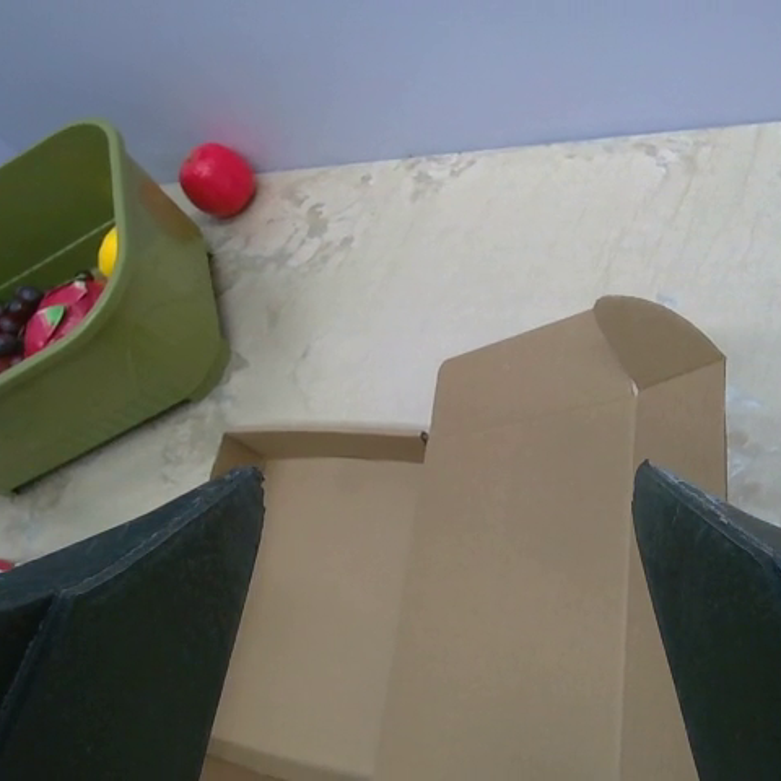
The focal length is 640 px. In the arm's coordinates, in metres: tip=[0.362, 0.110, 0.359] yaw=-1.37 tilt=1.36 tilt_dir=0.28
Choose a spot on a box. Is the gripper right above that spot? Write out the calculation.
Box: pixel (514, 659)
Where the gripper would land: (589, 610)
Error right in the picture ≈ -0.046 m
Error up in the picture ≈ -0.019 m
Picture right, in the arm's axes = (cos(yaw), sin(yaw)) = (cos(-1.37), sin(-1.37)) = (0.199, -0.980)
Picture up, in the arm's axes = (-sin(yaw), cos(yaw)) = (0.980, 0.199)
Move = error right × picture right + error up × picture up = -0.046 × (0.199, -0.980) + (-0.019) × (0.980, 0.199) = (-0.028, 0.041) m
Goal = tip + move = (0.362, 0.110) + (-0.028, 0.041) = (0.334, 0.151) m
Distance to move = √((-0.028)² + 0.041²) = 0.050 m
Lined up (within 0.02 m)? 0.050 ≥ 0.02, so no
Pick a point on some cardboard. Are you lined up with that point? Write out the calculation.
Cardboard: pixel (305, 684)
Where the gripper would land: (589, 610)
Error right in the picture ≈ -0.245 m
Error up in the picture ≈ -0.023 m
Picture right, in the arm's axes = (cos(yaw), sin(yaw)) = (cos(-1.37), sin(-1.37)) = (0.199, -0.980)
Picture up, in the arm's axes = (-sin(yaw), cos(yaw)) = (0.980, 0.199)
Move = error right × picture right + error up × picture up = -0.245 × (0.199, -0.980) + (-0.023) × (0.980, 0.199) = (-0.071, 0.236) m
Goal = tip + move = (0.362, 0.110) + (-0.071, 0.236) = (0.291, 0.346) m
Distance to move = √((-0.071)² + 0.236²) = 0.246 m
Lined up (within 0.02 m)? 0.246 ≥ 0.02, so no
